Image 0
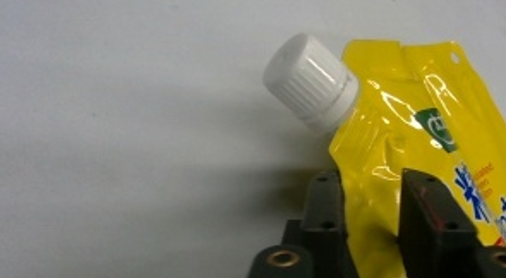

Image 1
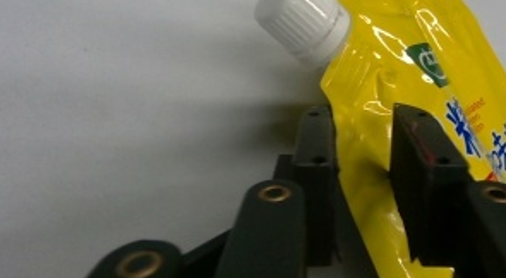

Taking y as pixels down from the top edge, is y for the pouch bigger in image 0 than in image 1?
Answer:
yes
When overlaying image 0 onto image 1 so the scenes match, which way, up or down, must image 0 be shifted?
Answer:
up
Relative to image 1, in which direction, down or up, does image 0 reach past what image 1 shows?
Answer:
up
